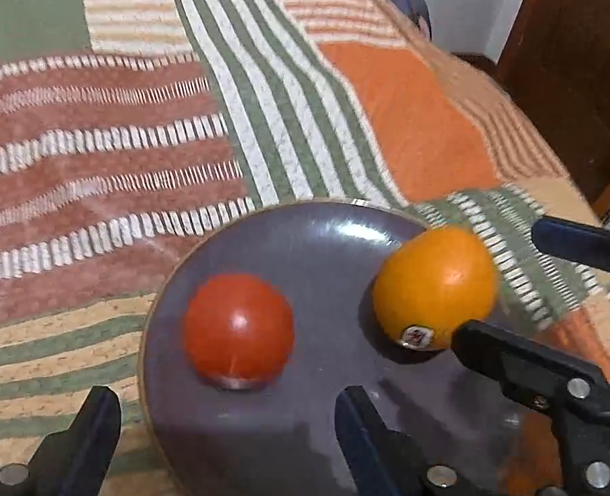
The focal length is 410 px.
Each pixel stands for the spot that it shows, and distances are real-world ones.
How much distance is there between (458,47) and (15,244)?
2.091 meters

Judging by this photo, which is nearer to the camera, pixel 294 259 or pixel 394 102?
pixel 294 259

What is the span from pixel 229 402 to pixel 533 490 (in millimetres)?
163

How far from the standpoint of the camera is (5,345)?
0.569 ft

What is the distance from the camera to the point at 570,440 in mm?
81

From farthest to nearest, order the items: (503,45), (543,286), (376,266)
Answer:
(503,45) → (543,286) → (376,266)

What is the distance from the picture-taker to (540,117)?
5.741ft

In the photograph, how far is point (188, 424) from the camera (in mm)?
160

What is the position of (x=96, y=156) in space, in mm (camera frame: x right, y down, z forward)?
(-127, -60, 230)

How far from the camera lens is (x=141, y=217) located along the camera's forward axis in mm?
226

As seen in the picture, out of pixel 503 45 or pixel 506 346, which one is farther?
pixel 503 45

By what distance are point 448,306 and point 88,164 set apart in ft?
0.707

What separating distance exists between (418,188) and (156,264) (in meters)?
0.193

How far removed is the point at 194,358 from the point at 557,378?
5.50 inches

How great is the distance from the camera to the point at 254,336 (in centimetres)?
16.3

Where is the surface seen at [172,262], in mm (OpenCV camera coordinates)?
(-74, 7, 224)

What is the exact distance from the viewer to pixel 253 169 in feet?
0.894

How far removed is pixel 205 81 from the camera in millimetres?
288

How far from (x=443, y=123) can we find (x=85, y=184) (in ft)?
0.941

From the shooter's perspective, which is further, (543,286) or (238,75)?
(238,75)

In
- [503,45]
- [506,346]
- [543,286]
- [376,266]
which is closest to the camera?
[506,346]

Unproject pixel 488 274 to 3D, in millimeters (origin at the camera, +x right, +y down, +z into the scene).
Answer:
(87, 10, 180)

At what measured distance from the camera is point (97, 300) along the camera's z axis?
0.202 metres
